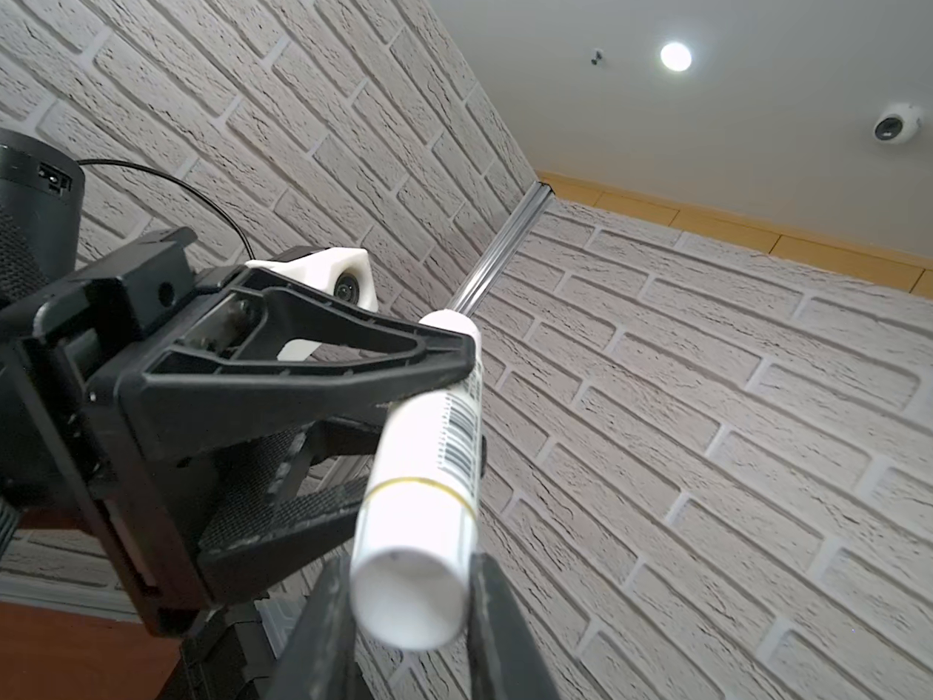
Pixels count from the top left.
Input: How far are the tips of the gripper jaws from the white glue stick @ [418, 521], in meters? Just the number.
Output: 0.015
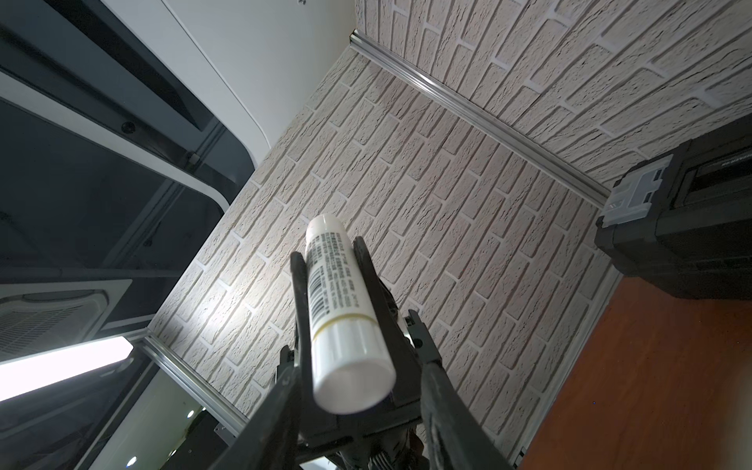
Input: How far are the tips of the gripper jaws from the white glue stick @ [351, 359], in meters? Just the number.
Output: 0.023
